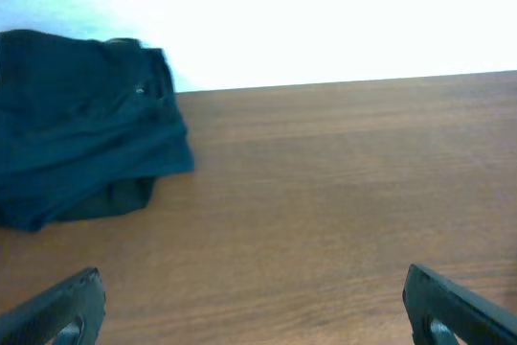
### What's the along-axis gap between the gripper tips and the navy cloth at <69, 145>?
263mm.

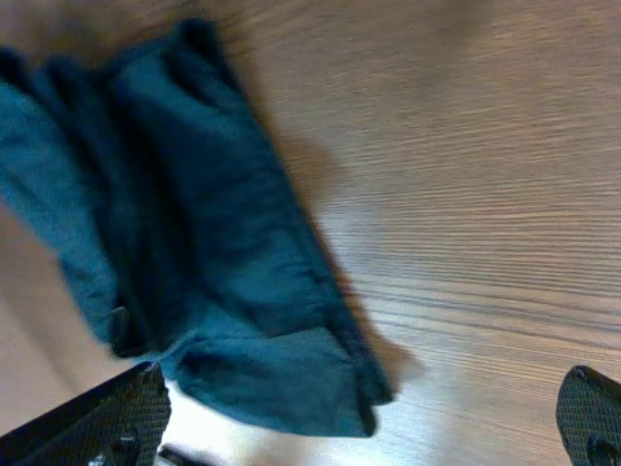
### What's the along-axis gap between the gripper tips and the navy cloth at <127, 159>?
189mm.

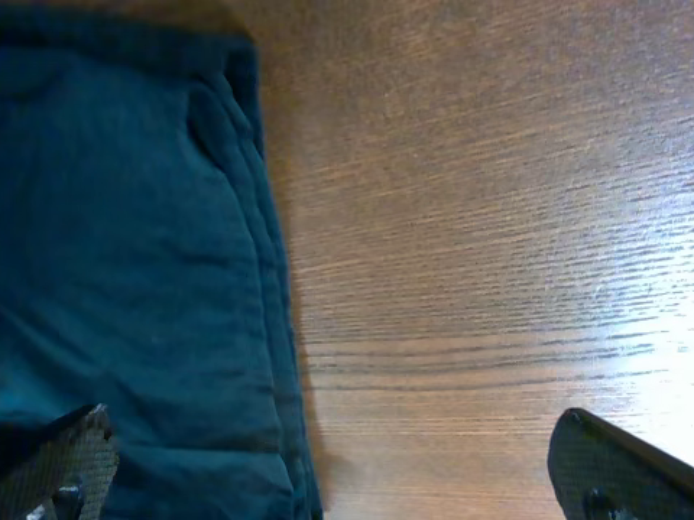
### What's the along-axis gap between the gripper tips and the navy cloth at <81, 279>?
132mm.

